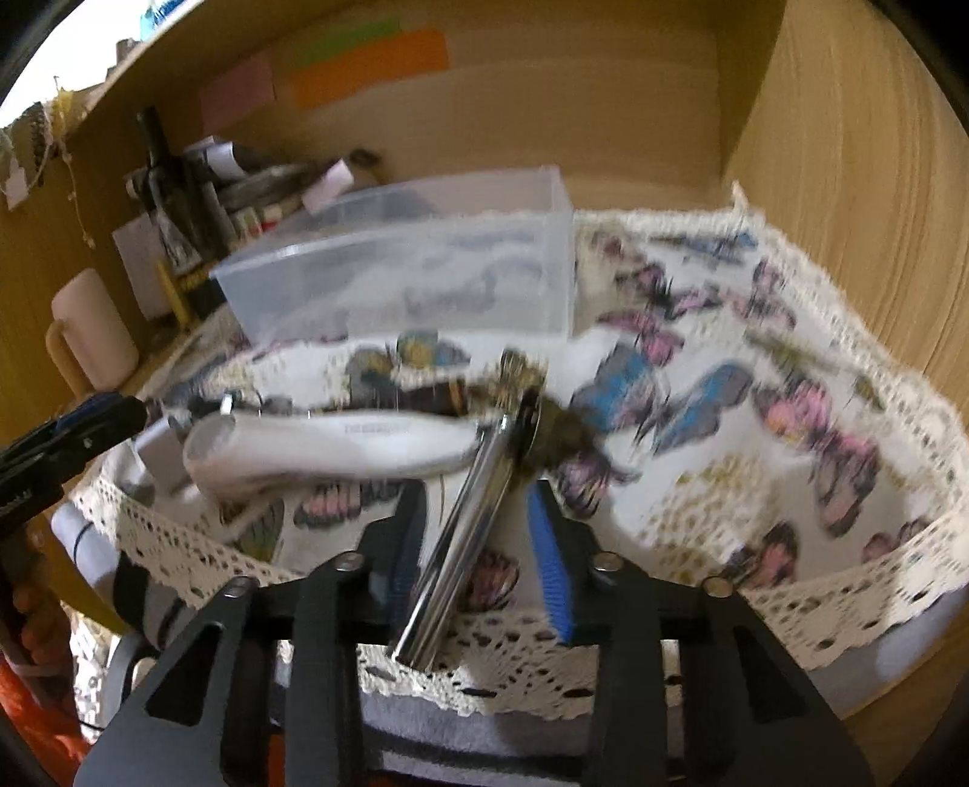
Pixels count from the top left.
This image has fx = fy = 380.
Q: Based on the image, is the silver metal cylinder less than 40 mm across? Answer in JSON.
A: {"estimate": true}
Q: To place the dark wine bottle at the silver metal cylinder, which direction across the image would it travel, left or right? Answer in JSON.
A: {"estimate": "right"}
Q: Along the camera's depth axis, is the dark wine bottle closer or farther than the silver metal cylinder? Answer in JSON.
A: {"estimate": "farther"}
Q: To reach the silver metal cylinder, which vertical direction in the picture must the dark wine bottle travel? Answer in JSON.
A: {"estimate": "down"}
